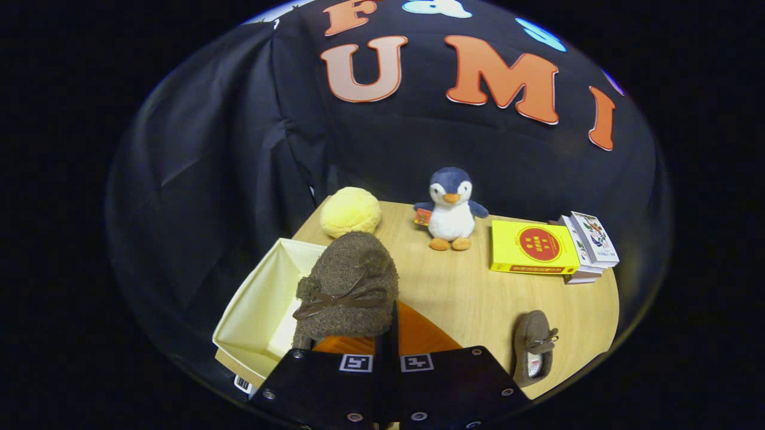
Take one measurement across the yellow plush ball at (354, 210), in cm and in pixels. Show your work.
True span ~ 16.0 cm
Endpoints: (319, 216), (380, 207)
Span in pixels = sqrt((380 - 319)**2 + (216 - 207)**2) = 62 px
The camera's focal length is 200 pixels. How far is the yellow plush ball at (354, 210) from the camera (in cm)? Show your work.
Distance from the camera = focal length * true span / span in pixels = 200 * 16.0 / 62 = 51.6 cm
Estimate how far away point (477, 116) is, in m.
0.456
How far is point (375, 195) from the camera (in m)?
0.856
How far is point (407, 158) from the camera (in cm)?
66.8
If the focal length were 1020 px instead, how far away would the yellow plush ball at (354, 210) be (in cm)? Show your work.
Distance from the camera = focal length * true span / span in pixels = 1020 * 16.0 / 62 = 263.2 cm
